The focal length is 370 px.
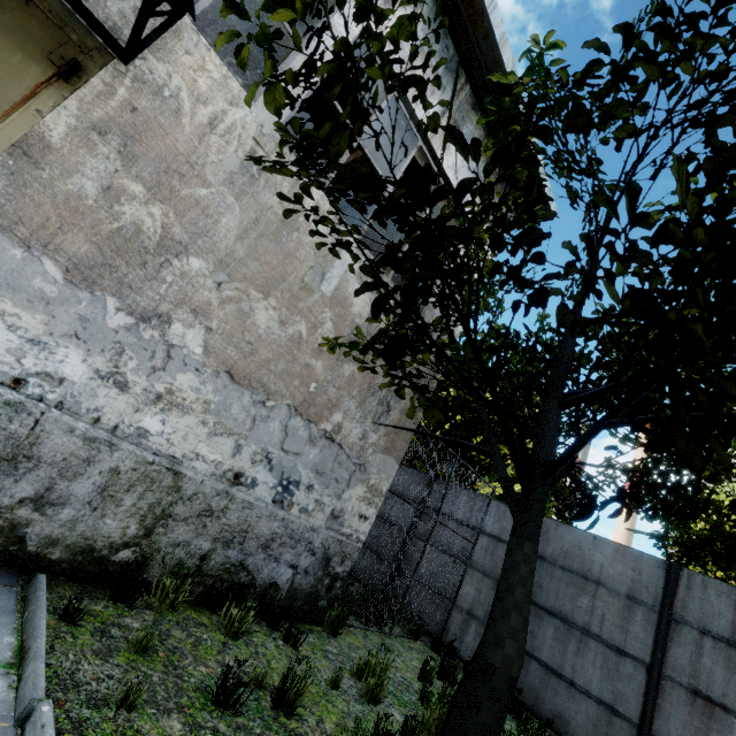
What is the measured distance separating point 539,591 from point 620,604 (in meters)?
1.51

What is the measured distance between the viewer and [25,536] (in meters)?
3.37

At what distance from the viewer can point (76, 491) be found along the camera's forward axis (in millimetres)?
3600

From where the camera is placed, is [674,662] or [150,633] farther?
[674,662]

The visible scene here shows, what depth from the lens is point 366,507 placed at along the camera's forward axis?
21.0 feet

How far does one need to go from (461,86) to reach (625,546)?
993 centimetres

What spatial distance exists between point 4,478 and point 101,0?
445 cm

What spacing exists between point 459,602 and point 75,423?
917cm

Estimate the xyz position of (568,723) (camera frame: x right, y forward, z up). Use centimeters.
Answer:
(375, 688, -666)

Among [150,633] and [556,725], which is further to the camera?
[556,725]

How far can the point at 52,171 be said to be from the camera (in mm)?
3279

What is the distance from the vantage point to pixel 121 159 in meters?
3.61

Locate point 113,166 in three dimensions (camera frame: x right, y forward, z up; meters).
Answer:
(-2.47, 3.57, 1.96)

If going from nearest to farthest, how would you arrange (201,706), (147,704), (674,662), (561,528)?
(147,704) < (201,706) < (674,662) < (561,528)

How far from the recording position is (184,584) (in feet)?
13.4

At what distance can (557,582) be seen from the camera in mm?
8094

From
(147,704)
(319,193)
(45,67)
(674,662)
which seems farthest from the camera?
(674,662)

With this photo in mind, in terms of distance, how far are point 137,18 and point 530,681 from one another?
1156 centimetres

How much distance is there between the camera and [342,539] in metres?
6.08

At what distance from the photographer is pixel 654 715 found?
6320 millimetres

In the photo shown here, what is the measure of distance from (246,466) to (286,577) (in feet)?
6.33

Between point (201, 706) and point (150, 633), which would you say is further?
point (150, 633)

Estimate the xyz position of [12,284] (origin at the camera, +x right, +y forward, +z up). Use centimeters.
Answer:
(-306, 317, 72)
